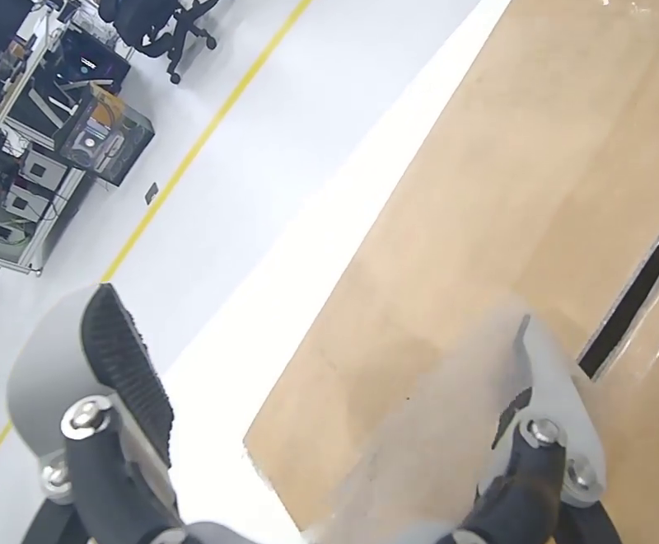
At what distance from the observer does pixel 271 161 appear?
5.596 ft

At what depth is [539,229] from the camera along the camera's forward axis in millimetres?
166

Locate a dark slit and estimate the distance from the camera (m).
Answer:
(627,318), 0.136 m

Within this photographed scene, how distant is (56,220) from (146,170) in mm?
1080

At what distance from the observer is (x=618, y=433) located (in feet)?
0.41

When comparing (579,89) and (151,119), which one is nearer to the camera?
(579,89)

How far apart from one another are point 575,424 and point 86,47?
4117mm

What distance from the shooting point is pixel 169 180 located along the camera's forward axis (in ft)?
7.29

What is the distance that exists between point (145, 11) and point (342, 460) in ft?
9.56

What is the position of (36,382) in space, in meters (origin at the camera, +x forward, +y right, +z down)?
(0.084, -0.066, 0.025)

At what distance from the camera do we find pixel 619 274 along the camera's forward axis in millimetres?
142

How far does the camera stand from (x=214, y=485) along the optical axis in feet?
1.46

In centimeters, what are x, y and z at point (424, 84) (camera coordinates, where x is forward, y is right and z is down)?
(45.2, 10.7, -21.0)

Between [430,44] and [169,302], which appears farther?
[169,302]

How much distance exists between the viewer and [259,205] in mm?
1651

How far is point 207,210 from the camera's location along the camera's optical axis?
6.167ft

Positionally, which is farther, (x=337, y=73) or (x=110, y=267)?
(x=110, y=267)

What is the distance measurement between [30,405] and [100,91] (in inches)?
113.98
